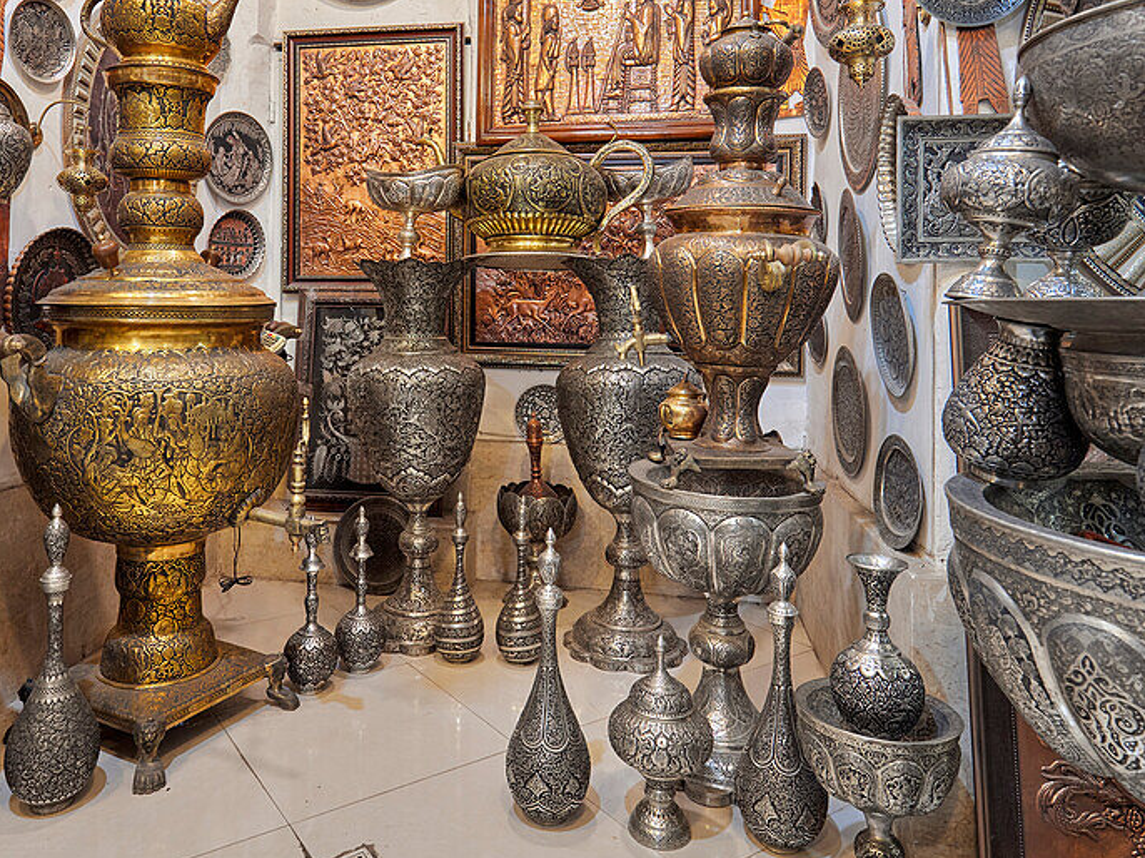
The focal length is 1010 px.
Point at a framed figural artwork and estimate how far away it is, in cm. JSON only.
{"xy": [608, 37], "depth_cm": 211.6}
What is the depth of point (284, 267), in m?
2.233
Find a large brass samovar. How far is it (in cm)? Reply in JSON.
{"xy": [157, 374], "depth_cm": 135.4}
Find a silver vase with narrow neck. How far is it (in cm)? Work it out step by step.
Pixel: (616, 441)
Edge pixels: (620, 670), (656, 174)
Size in pixels = √((656 - 620)² + (670 - 174)²) = 497 px
Physical size ≈ 86.3 cm
Distance = focal length × physical size / size in pixels = 1010 × 86.3 / 497 = 175.4 cm
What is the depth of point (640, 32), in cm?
209.4
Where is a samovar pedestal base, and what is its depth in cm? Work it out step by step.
Pixel: (177, 703)
Edge pixels: (100, 723), (282, 668)
Size in pixels = √((282 - 100)² + (723 - 668)²) = 190 px
Physical size ≈ 26.7 cm
Distance = focal length × physical size / size in pixels = 1010 × 26.7 / 190 = 141.9 cm
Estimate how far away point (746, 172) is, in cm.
135.3
